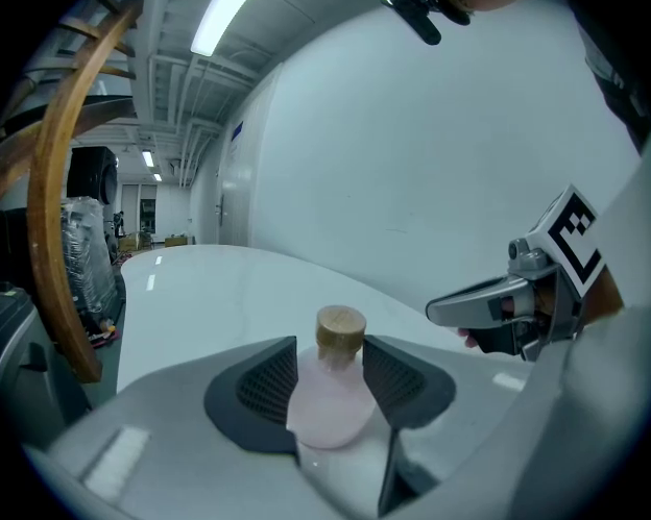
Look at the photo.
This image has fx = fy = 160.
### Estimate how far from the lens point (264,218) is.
79.0cm

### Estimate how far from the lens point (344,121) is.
43.3cm

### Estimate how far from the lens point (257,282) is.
37.1cm

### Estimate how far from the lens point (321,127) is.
49.6cm

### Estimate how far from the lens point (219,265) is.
45.3cm

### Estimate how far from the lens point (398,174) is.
35.8cm

